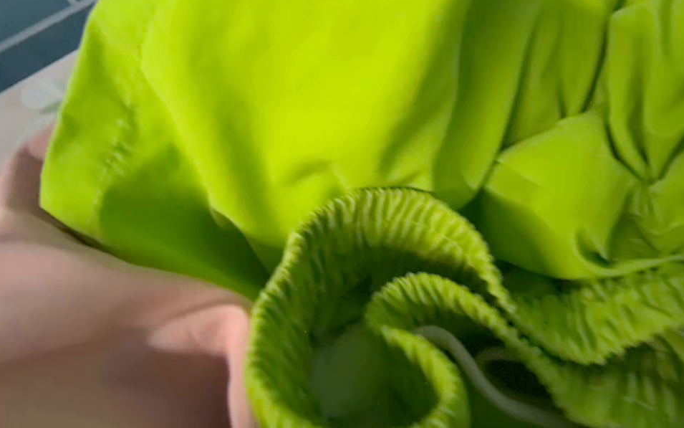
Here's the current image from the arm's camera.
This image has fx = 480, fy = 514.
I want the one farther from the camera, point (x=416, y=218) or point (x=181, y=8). Point (x=416, y=218)
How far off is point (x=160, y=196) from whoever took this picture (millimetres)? 148 mm
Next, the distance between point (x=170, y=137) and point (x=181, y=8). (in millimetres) 36 mm
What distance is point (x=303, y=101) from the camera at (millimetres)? 128 mm
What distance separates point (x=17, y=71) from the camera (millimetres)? 457 mm
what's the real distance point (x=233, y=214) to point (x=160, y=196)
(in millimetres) 23 mm
